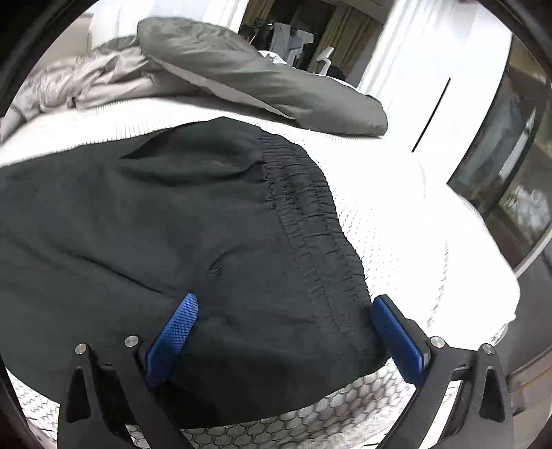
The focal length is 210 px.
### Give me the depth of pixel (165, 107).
40.8 centimetres

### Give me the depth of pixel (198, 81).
38.6 centimetres

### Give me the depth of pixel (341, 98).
44.2 centimetres

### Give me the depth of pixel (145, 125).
31.5 centimetres

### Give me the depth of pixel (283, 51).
221.4 centimetres

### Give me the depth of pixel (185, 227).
14.4 centimetres

